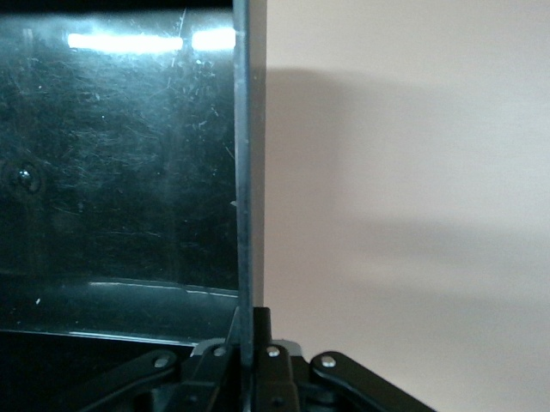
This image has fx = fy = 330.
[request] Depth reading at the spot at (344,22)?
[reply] roughly 10.9 inches
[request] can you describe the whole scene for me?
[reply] on the left is the inside of a dark, glossy container with lots of scratches and bright light reflecting near the top. its thin side wall runs down to a black gripper with metal screws at the bottom. the right side is a plain pale pinkish-grey surface with soft shadows on it.
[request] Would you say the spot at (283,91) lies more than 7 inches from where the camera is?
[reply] yes
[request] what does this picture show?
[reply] a black gripper at the bottom edge is up against the thin side wall of a dark, shiny, scratched bin or box, with a plain pale surface to the right.
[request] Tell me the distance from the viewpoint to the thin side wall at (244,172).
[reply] roughly 3.9 inches
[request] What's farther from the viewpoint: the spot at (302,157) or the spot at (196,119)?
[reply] the spot at (302,157)
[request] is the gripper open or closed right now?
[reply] it looks closed, or nearly so, around the thin dark wall.
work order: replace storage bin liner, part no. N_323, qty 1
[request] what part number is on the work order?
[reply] N_323
